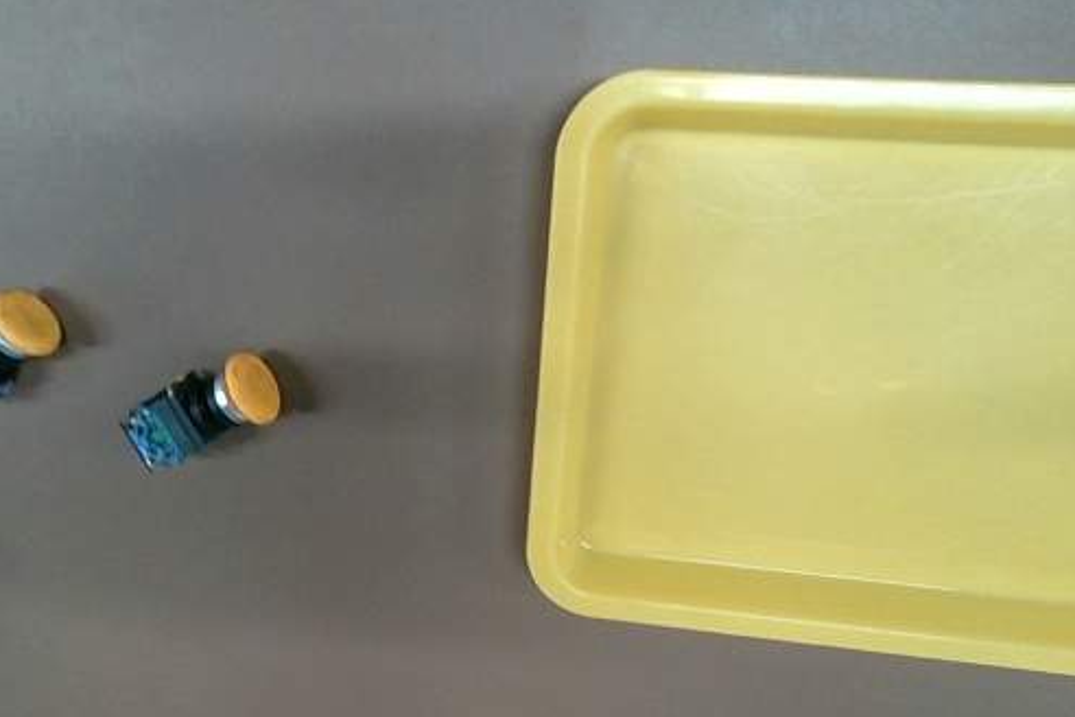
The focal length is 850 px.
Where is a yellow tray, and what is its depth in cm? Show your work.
Position in the image: (844, 355)
Endpoints: (837, 647), (856, 78)
Apparent size = sqrt((856 - 837)^2 + (647 - 78)^2) = 569 px
Actual size ≈ 26.4 cm
Distance from the camera = focal length * actual size / apparent size = 850 * 26.4 / 569 = 39.4 cm
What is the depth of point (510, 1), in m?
0.363
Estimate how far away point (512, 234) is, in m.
0.401
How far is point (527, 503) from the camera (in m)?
0.453
